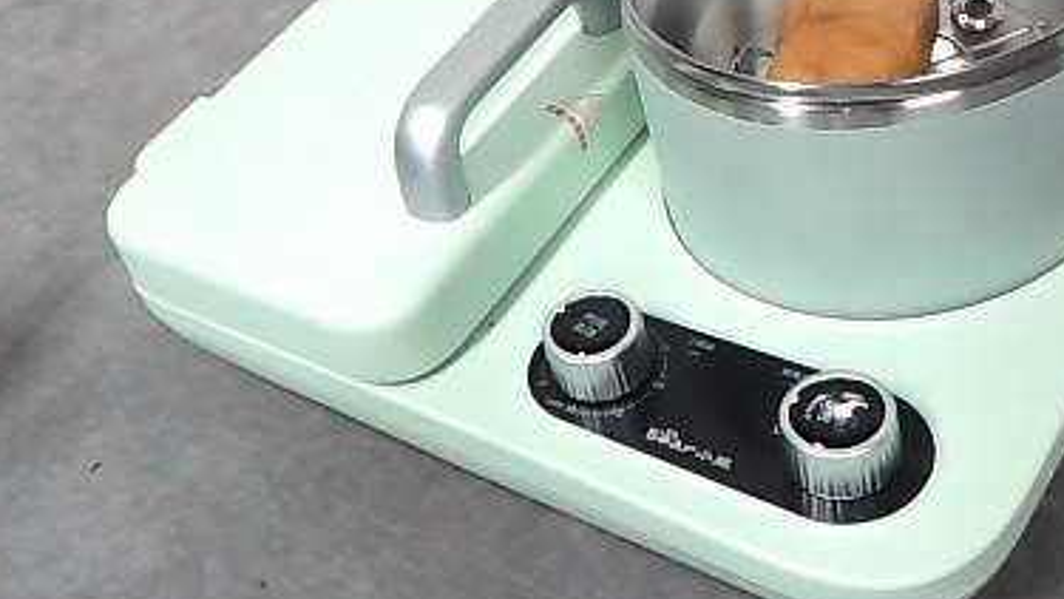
<question>Is the knob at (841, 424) too broad to fit between fingers with a 0.02 meters opening?
(A) Yes
(B) No</question>
<answer>(A)</answer>
<question>where is the knob at (841, 424) relative to the orange-brown potato at (858, 15) in camera left/right, up/down, forward/back terms?
(A) 0.008 meters left, 0.119 meters down and 0.013 meters back
(B) 0.008 meters left, 0.119 meters up and 0.013 meters back</question>
<answer>(A)</answer>
